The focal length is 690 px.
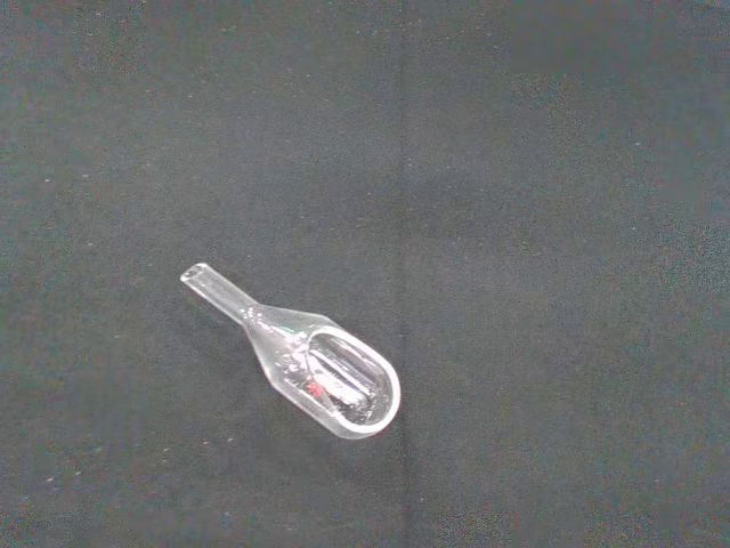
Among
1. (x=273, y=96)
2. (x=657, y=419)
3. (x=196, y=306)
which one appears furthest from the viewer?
(x=273, y=96)

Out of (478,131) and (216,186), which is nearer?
(216,186)

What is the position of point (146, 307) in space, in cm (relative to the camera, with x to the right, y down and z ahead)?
(-9.5, 1.4, 29.9)

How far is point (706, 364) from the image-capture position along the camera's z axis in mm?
349

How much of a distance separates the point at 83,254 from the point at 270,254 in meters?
0.081

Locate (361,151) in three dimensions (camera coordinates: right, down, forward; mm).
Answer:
(-4, -67, 377)

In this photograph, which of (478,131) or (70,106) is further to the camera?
(478,131)

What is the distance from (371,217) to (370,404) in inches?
4.24

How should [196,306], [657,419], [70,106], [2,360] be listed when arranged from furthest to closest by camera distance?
[70,106] > [657,419] > [196,306] > [2,360]

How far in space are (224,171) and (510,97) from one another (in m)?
0.187

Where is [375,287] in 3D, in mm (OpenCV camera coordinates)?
(4, 6, 331)

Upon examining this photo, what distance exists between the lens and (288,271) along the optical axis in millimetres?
325

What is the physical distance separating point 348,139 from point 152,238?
121 millimetres

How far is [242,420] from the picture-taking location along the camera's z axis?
28.1cm

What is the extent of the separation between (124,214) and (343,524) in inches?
6.68

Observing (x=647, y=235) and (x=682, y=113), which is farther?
(x=682, y=113)

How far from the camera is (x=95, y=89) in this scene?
0.359 meters

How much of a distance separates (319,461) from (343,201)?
0.447 ft

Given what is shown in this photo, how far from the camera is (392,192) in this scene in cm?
36.6

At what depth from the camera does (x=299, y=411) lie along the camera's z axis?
0.289 meters

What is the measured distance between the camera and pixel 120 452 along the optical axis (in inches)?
10.41

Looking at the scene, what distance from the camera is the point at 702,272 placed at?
384 millimetres

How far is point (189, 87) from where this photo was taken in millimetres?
375
